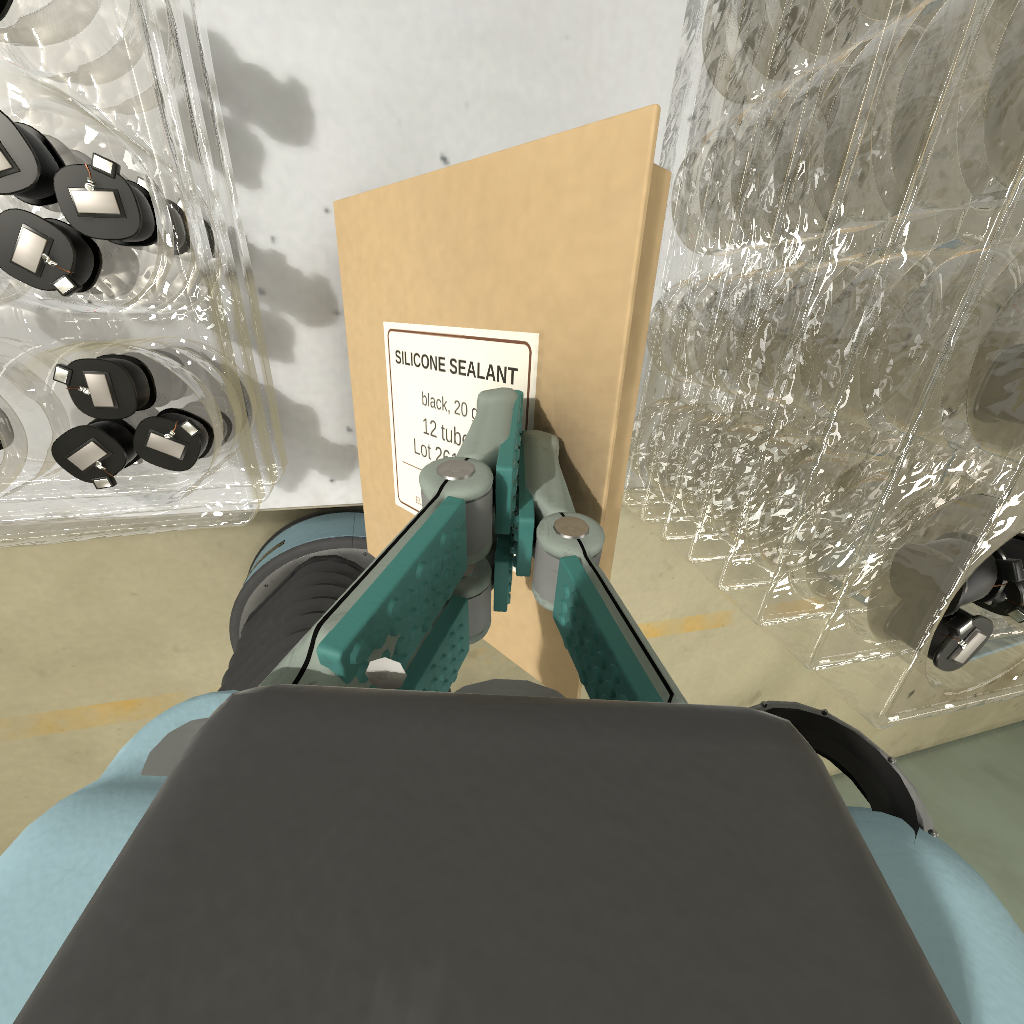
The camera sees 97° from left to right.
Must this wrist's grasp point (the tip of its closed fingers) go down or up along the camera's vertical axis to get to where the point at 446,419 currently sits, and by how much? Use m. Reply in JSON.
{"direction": "up", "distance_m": 0.028}

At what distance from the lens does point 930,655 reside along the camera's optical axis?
21.9cm

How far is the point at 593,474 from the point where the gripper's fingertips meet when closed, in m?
0.02

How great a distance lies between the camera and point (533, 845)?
0.02 metres

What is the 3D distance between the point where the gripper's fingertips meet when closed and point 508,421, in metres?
0.03

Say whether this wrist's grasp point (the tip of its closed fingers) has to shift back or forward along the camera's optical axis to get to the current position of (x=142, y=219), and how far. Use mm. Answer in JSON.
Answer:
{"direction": "forward", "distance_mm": 89}

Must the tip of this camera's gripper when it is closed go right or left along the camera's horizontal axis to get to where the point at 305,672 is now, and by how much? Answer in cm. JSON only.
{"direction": "left", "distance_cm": 2.7}

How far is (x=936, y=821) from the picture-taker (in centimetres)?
239.6

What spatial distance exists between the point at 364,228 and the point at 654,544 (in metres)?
1.49

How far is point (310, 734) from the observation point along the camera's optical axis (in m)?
0.02

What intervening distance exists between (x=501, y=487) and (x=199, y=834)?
8.1 cm

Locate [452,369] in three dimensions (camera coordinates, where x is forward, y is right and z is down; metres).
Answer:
(0.169, -0.023, -0.054)

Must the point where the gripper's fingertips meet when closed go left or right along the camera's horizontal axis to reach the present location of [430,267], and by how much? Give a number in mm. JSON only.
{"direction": "left", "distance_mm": 31}

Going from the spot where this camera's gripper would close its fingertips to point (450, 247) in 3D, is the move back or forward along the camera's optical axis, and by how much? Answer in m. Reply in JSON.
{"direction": "forward", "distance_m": 0.021}

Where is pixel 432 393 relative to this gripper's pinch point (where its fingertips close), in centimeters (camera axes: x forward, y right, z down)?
(5.0, -3.4, -3.9)

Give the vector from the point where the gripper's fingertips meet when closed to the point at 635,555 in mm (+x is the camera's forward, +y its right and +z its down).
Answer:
(1410, 425, 160)

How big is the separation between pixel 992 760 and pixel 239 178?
4370mm

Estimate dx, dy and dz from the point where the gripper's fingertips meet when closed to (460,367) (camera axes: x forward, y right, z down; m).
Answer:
(0.033, -0.020, -0.044)

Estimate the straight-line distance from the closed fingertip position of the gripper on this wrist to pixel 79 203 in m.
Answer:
0.25

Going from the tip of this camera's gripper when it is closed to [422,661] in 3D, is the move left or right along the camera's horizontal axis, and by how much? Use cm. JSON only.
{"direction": "left", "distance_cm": 1.8}
